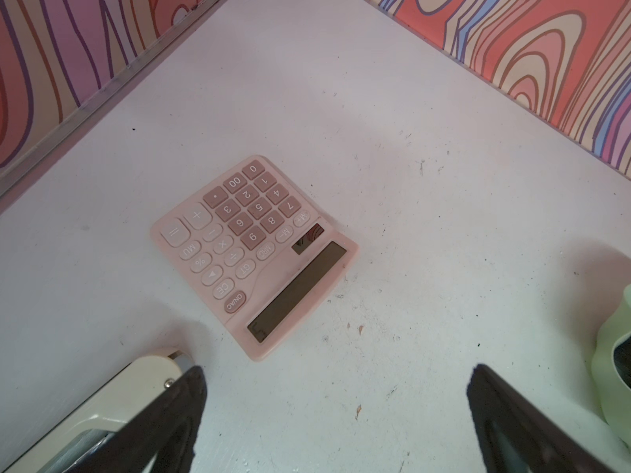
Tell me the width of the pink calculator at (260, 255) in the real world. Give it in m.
0.120

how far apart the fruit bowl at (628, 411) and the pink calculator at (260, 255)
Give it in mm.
358

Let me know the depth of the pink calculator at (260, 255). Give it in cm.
22.5

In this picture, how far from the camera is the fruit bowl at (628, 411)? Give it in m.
0.242

